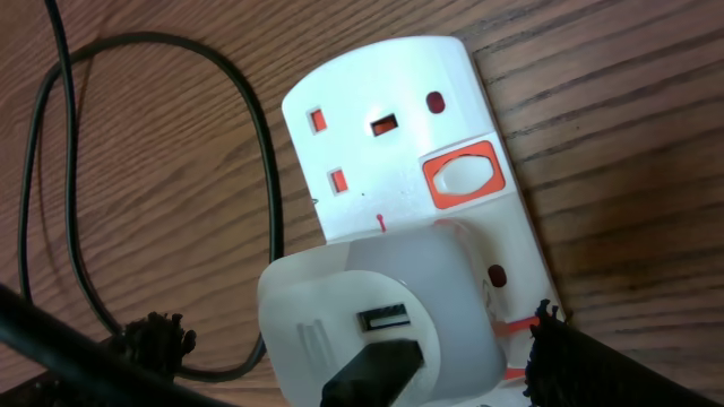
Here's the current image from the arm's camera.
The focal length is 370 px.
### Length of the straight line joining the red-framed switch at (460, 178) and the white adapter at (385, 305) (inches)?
1.8

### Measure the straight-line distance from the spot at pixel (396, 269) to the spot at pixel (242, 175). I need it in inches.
4.6

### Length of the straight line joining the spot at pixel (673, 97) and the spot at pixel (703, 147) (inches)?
0.6

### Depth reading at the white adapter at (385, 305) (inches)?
3.4

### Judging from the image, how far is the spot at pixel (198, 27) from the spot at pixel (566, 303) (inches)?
7.8

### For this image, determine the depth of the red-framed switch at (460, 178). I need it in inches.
4.3

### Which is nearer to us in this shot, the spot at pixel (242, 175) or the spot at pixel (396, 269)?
spot at pixel (396, 269)

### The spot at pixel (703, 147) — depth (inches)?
4.1

